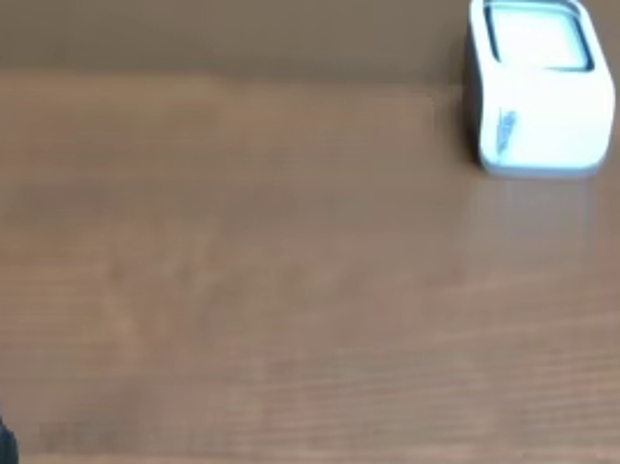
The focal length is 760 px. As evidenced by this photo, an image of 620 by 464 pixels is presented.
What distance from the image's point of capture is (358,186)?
48.4cm

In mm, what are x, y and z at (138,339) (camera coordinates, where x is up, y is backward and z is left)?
(-49, -363, 79)

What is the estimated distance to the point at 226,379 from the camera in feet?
1.125

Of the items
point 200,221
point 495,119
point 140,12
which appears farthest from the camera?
point 140,12

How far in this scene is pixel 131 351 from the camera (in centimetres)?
35.6

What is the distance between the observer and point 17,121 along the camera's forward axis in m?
0.540

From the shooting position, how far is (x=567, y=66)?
0.493m

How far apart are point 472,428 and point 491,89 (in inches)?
9.54

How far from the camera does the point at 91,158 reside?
50.0 centimetres

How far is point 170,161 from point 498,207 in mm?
214

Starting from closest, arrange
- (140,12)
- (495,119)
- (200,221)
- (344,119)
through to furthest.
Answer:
(200,221) < (495,119) < (344,119) < (140,12)

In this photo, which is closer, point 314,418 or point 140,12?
point 314,418

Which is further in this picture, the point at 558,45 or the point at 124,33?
the point at 124,33

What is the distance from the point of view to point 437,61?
24.51 inches

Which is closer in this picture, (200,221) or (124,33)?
(200,221)

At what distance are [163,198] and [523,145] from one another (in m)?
0.234

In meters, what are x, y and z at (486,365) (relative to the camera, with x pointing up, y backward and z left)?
(-0.062, -0.352, -0.083)

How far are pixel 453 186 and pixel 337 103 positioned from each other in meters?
0.143

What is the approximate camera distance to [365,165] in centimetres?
50.7

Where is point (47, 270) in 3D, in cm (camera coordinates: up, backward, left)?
(-1.9, -40.5, 13.4)

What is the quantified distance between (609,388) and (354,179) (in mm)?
212

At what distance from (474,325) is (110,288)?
18.4 centimetres

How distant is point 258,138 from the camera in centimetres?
53.4
